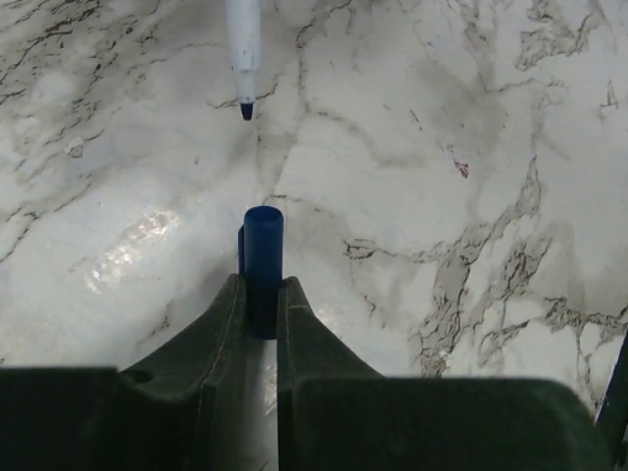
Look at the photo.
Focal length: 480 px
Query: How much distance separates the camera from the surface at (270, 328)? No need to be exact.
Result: ~146 mm
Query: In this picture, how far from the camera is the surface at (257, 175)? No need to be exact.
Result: ~172 mm
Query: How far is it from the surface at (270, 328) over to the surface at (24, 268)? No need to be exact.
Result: ~73 mm
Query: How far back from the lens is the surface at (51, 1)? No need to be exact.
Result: ~157 mm
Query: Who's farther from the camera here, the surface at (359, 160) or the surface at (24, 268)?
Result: the surface at (359, 160)
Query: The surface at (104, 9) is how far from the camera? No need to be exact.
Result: ~165 mm
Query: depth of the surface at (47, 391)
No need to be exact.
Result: ~33 mm
